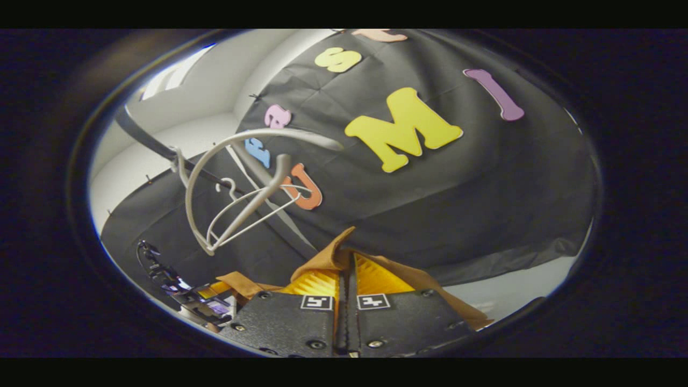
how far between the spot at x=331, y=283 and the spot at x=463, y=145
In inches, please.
22.1 in
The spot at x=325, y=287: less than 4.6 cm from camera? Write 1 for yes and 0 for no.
0
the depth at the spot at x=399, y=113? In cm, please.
43.2 cm
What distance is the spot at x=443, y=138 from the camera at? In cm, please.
41.4 cm
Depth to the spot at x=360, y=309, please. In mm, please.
61 mm
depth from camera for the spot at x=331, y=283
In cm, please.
9.7 cm
